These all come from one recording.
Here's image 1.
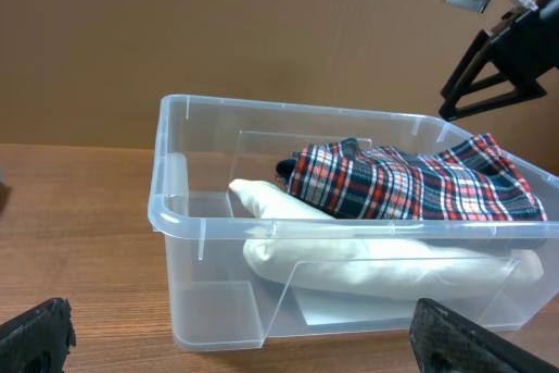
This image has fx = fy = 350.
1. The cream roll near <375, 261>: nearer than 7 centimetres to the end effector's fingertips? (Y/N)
N
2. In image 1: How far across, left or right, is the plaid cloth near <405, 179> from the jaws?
right: 14.2 centimetres
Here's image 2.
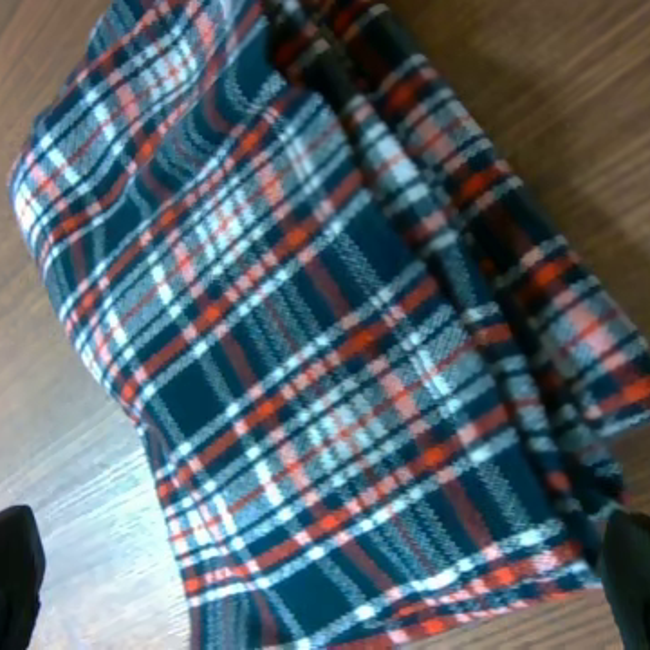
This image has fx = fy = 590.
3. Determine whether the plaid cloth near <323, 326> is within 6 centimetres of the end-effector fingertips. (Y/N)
N
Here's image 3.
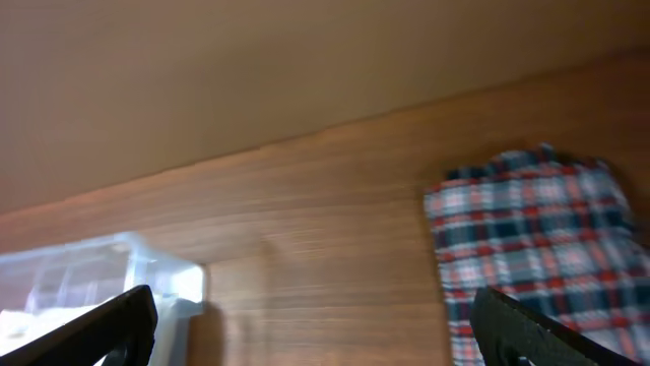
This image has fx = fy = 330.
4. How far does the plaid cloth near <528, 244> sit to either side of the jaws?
right: 19.0 centimetres
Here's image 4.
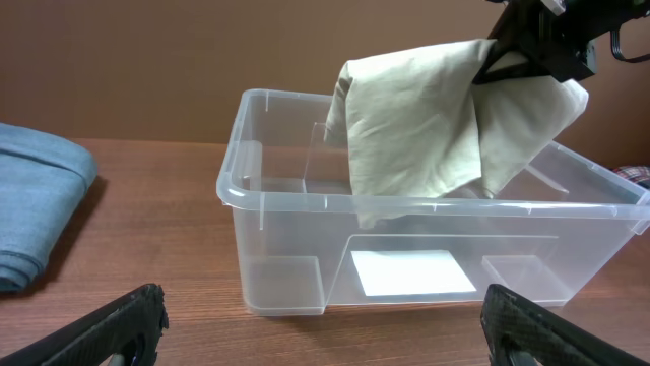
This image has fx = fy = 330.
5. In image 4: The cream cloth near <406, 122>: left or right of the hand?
right
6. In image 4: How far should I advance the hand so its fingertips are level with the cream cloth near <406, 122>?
approx. 26.7 centimetres
